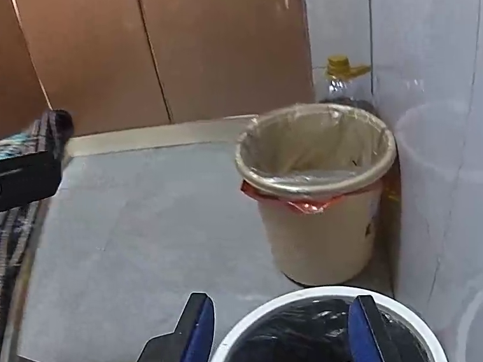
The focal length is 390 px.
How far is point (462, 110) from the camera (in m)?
0.307
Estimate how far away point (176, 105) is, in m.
1.161
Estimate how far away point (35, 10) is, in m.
0.939
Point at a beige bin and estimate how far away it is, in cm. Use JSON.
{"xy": [333, 144], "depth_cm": 78.3}
